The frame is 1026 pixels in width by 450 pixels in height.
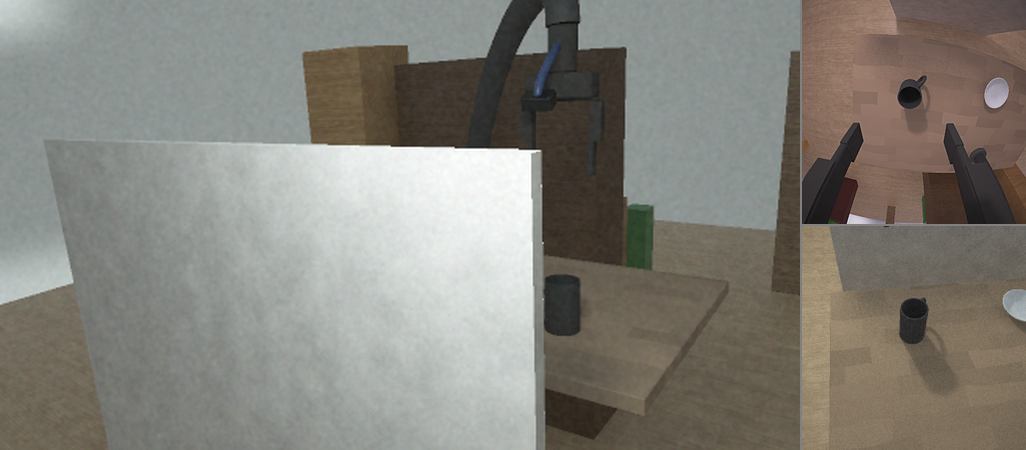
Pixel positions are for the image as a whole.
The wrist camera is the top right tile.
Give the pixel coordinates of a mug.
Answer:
(911, 93)

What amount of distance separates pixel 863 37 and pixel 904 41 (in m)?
0.138

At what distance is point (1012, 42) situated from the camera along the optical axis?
3.741 feet

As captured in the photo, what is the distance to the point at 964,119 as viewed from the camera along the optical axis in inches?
19.04

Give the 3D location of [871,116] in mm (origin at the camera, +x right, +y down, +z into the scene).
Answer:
(-160, 17, 469)

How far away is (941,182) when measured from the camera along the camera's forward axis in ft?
4.029

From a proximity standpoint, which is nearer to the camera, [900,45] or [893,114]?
[900,45]

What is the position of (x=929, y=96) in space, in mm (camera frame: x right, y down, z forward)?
(52, -54, 442)

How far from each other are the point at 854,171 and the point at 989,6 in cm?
268.7

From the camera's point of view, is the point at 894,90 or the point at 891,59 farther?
the point at 894,90

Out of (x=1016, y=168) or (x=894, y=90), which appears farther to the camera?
(x=1016, y=168)

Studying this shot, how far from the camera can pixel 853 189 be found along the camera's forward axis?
1860 mm

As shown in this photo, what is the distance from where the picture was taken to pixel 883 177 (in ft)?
6.570

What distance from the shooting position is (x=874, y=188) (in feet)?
7.092

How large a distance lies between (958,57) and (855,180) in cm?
255.1

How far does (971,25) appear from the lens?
0.925 m

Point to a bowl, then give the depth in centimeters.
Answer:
[996,92], 43.5 centimeters

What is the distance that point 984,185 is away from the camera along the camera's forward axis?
0.220 ft

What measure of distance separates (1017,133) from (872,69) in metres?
0.750
